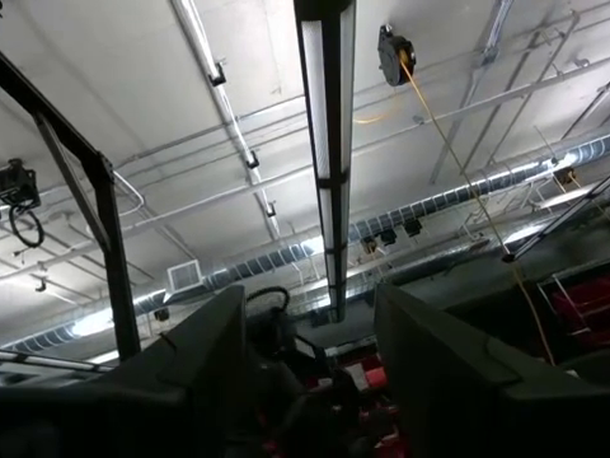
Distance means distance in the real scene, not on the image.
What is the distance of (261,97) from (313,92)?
3.782 ft

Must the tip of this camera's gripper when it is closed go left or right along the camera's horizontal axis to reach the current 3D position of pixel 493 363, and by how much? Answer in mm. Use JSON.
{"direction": "right", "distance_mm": 29}

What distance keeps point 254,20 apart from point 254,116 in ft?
2.482

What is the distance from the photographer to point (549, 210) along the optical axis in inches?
208.91

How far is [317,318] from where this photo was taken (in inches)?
215.47

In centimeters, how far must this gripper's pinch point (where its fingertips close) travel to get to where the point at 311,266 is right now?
486.8

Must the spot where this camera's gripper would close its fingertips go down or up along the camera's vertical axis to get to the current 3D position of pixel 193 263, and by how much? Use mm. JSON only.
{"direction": "down", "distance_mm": 371}

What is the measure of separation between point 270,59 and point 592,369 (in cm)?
277.8

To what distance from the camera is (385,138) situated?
11.955 ft

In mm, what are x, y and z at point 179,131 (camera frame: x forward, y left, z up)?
(2822, 880, 680)

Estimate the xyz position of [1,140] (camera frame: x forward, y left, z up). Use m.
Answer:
(2.324, 1.834, 0.536)

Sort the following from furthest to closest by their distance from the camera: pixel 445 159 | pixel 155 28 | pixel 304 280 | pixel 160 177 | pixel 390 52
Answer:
pixel 304 280
pixel 445 159
pixel 160 177
pixel 390 52
pixel 155 28

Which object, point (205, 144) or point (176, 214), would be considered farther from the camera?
point (176, 214)

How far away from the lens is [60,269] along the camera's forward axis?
3675mm

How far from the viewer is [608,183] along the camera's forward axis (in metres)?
4.861

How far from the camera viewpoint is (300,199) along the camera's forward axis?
4.143 metres

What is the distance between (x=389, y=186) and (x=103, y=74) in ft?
9.949

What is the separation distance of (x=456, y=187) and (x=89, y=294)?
416.9 cm

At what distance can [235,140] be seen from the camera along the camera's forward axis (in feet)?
10.214

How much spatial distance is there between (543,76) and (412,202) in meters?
1.641

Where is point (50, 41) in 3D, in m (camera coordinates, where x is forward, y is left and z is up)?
(1.956, 1.281, 0.944)

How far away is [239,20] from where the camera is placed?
224.9 cm

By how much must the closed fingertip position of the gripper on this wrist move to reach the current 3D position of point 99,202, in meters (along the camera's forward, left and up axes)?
(0.791, 0.470, 0.079)

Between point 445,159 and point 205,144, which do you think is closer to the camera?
point 205,144

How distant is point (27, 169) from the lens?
2.559 metres

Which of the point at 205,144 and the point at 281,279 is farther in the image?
the point at 281,279

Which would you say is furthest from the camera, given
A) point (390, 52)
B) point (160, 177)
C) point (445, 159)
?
point (445, 159)
